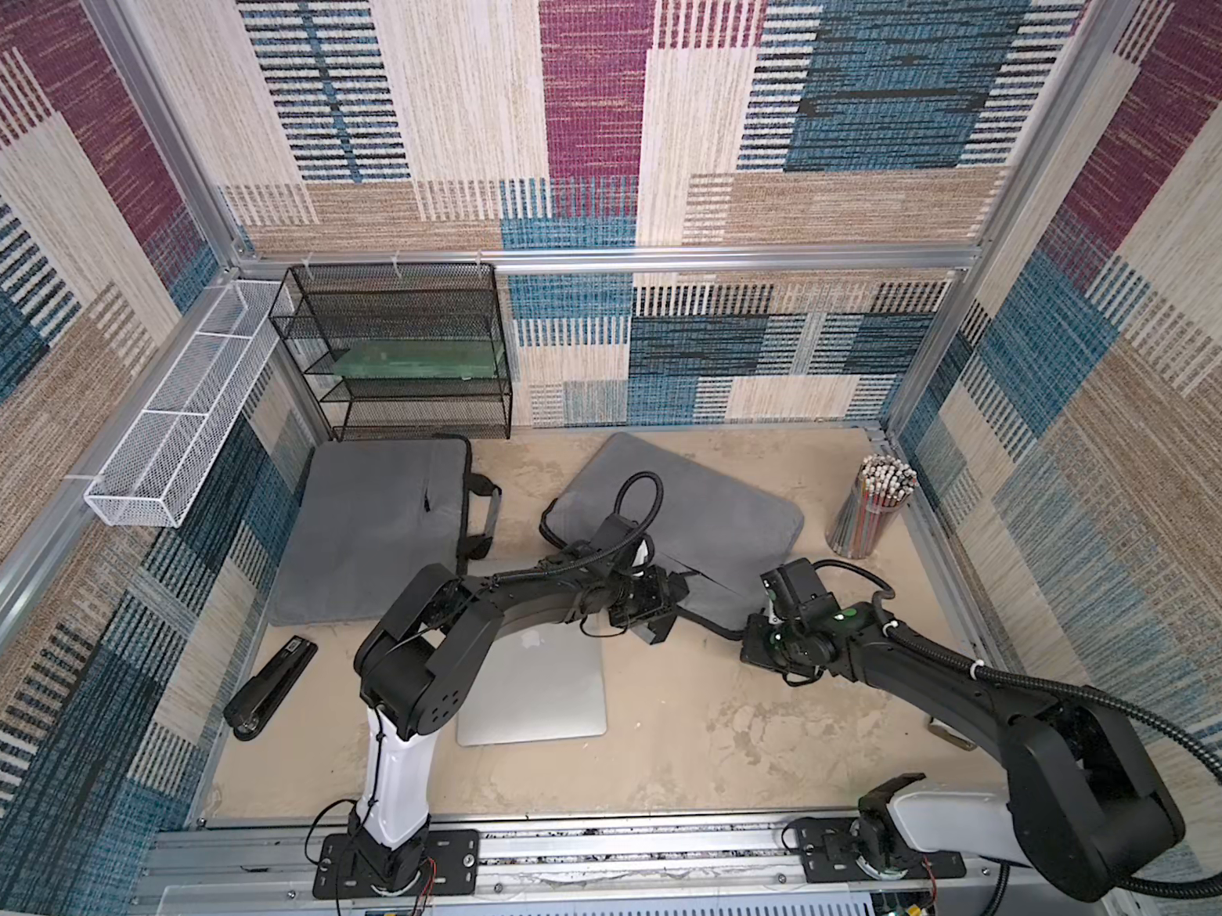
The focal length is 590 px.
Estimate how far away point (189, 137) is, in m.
0.82
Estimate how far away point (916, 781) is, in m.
0.67
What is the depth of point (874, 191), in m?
0.90
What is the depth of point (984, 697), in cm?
49.2
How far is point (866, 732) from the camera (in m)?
0.85
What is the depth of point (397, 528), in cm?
107.6
